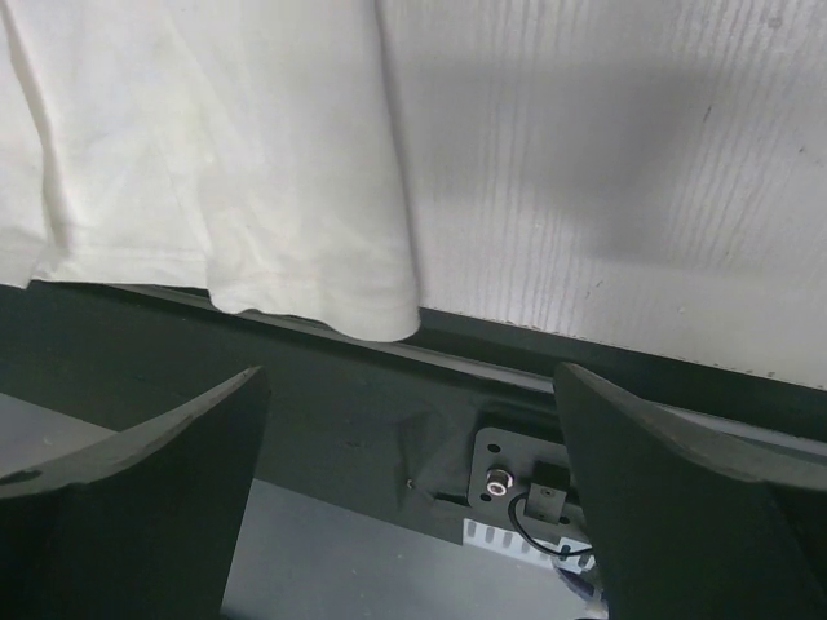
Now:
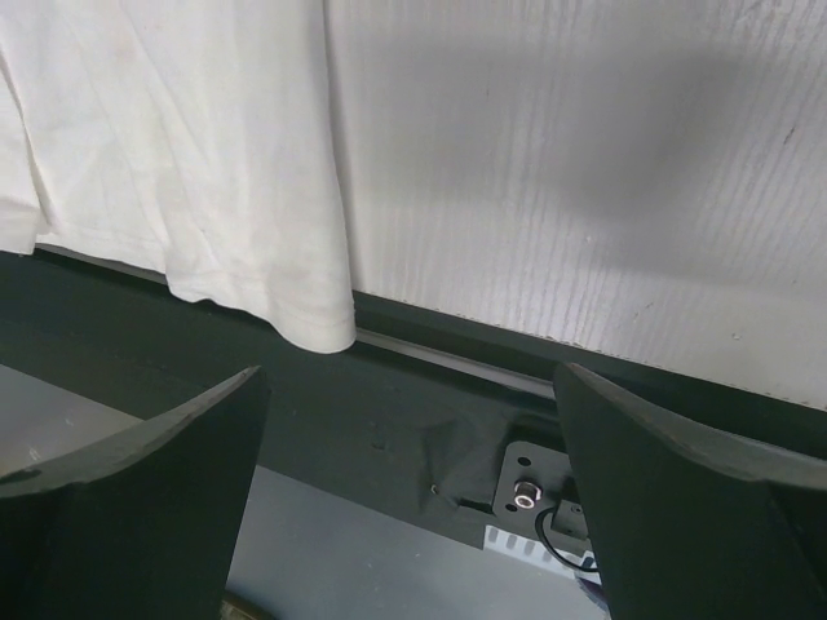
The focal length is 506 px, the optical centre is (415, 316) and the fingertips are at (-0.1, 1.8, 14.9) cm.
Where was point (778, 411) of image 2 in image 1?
[727, 382]
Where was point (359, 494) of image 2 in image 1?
[339, 495]
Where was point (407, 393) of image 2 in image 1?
[380, 387]
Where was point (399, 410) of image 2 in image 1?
[373, 405]
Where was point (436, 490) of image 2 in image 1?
[412, 484]
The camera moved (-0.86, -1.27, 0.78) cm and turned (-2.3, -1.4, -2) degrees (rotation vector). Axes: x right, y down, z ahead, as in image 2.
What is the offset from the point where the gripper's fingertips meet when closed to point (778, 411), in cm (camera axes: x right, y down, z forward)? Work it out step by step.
Same point in image 1: (727, 382)
Lens distortion: small
Corrected for the turn = (727, 382) rotated by (2.3, 1.4, 2) degrees = (741, 373)
Disparity in y = 373 − 411 = -38 px
Pixels from centre = 373 − 316 = 57 px
Depth = (focal length × move down − pixels from centre × move ahead) ÷ disparity = (506 × (-1.27) − 57 × 0.78) ÷ (-38) = (-642.62 − 44.46) ÷ (-38) = -687.08 ÷ (-38) = 18.1 cm
Right of the camera ≈ 13.2 cm
Down from the camera ≈ 3.4 cm
Offset = (right, down, depth) − fingertips = (13.2, 3.4, 18.1) − (-0.1, 1.8, 14.9) = (13.3, 1.6, 3.2) cm
Between the fingers? no
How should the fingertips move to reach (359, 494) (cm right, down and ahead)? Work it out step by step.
Same point in image 1: (339, 495)
Lens distortion: small
Corrected for the turn = (339, 495) rotated by (2.3, 1.4, 2) degrees = (347, 469)
Disparity in y = 469 − 494 = -25 px
Pixels from centre = 469 − 316 = 153 px
Depth = (focal length × move down − pixels from centre × move ahead) ÷ disparity = (506 × (-1.27) − 153 × 0.78) ÷ (-25) = (-642.62 − 119.34) ÷ (-25) = -761.96 ÷ (-25) = 30.5 cm
Right of the camera = (x − centre x) × depth ÷ focal length = (359 − 415) × 30.5 ÷ 506 = -3.4 cm
Down from the camera = (y − centre y) × depth ÷ focal length = (494 − 316) × 30.5 ÷ 506 = 10.7 cm
Offset = (right, down, depth) − fingertips = (-3.4, 10.7, 30.5) − (-0.1, 1.8, 14.9) = (-3.3, 8.9, 15.6) cm
Between the fingers? no
